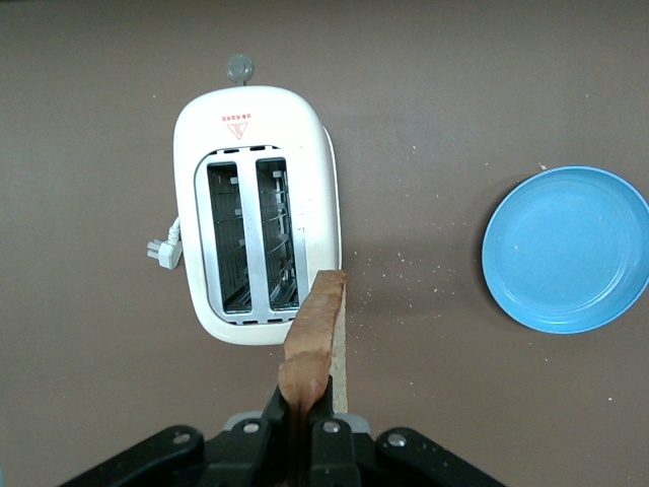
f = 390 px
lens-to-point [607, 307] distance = 46.8 cm
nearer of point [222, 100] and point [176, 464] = point [176, 464]
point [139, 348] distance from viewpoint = 52.1 cm
